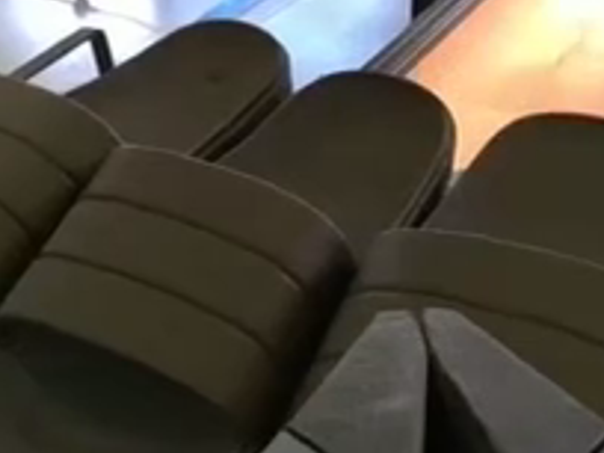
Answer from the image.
Is the surface at (525, 336) in excess of 20 in from the lens? Yes or no? -> no
The surface at (10, 398) is further than the surface at (324, 421) by how much? -> Estimated 8.6 in.
How far off is the surface at (339, 137) from whoever took this picture? -> Estimated at 15.1 in.
Any idea how far the surface at (303, 270) is from the surface at (339, 137)? -> Roughly 4.3 in in a straight line.
Which sits in front relative to the camera, the surface at (537, 60) or the surface at (309, 90)? -> Looks like the surface at (309, 90).
depth from camera for the surface at (303, 270) -> Its depth is about 11.2 in.
